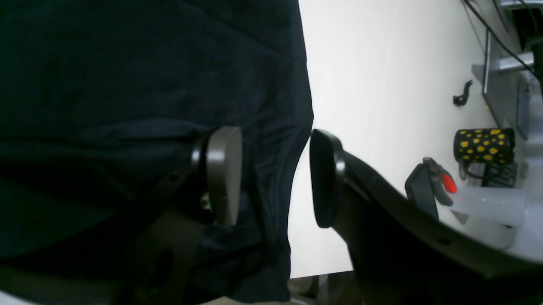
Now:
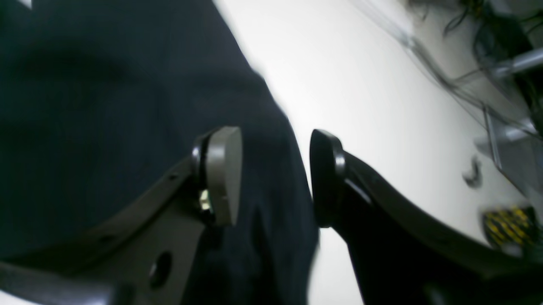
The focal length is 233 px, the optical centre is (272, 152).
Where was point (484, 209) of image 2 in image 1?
[462, 127]
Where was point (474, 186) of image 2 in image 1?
[460, 104]
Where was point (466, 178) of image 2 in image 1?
[455, 97]
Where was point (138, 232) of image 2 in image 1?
on the gripper
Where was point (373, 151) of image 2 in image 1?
[377, 50]
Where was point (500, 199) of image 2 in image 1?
[476, 123]
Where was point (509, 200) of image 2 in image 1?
[483, 126]
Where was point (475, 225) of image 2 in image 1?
[451, 143]
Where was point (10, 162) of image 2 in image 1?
out of view
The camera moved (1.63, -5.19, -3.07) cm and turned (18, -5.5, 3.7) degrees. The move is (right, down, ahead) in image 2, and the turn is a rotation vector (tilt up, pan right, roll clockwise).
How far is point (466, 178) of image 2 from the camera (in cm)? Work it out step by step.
In image 1: (455, 97)
Lens distortion: small
Without the rotation = (455, 97) rotated by (-18, 5.5, -3.7) degrees = (485, 157)
Parallax in y = 157 - 178 = -21 px
Pixels from centre = 157 - 152 = 5 px
Depth = (focal length * move down - pixels from centre * move ahead) / parallax = (233 * (-5.19) - 5 * (-3.07)) / (-21) = (-1209.27 - (-15.35)) / (-21) = -1193.92 / (-21) = 56.9 cm
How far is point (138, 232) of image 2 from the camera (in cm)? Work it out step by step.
In image 1: it moves with the camera, so can't triangulate
Depth ≈ 5.8 cm
